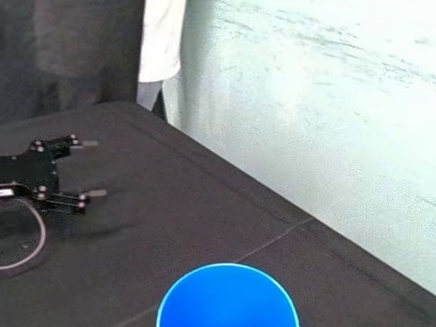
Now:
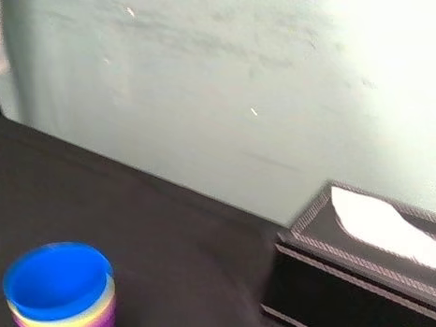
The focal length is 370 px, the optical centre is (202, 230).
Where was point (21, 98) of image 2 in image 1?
[184, 96]
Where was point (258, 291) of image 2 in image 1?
out of view
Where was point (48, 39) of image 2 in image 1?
[221, 45]
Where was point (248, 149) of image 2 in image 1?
[425, 192]
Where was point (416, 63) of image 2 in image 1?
out of view
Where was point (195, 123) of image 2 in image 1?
[363, 153]
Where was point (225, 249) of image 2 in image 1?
out of view
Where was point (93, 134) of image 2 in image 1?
[247, 141]
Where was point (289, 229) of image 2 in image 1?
out of view
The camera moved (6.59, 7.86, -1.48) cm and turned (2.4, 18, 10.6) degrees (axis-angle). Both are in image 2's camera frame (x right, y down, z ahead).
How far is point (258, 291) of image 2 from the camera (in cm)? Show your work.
In image 1: out of view, so can't triangulate
Estimated depth ≈ 38.2 cm
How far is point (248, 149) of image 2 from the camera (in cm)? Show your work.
In image 1: (425, 192)
Lens distortion: small
Corrected for the turn = (425, 192) rotated by (-2.4, -18, -10.6) degrees = (280, 186)
Disparity in y = 186 − 149 = 37 px
Pixels from centre = 186 − 230 = -44 px
Depth = (focal length × move down − pixels from centre × move ahead) ÷ disparity = (370 × 7.86 − (-44) × (-1.48)) ÷ 37 = (2908.2 − 65.12) ÷ 37 = 2843.08 ÷ 37 = 76.8 cm
